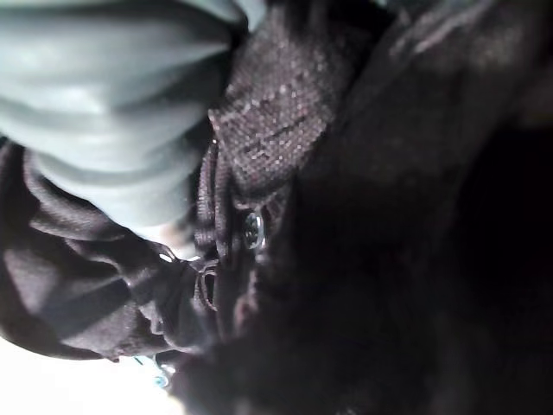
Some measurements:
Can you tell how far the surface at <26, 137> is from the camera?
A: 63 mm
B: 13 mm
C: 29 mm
A
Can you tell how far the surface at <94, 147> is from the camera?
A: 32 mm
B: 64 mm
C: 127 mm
B
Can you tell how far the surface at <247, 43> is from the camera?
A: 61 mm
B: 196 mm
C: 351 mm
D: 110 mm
A
